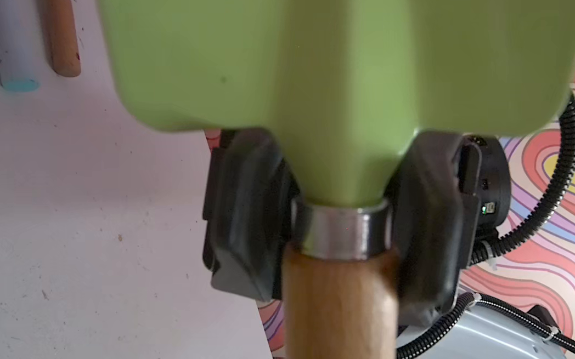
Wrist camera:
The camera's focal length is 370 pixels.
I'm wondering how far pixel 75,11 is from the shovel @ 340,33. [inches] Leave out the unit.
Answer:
20.0
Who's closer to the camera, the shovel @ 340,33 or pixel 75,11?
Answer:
shovel @ 340,33
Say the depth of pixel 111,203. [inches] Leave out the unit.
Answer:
16.3
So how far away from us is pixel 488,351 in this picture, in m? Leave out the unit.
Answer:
0.279
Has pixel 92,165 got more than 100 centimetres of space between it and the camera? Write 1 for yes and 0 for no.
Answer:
0
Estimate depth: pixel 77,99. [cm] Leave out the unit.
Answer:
42.1
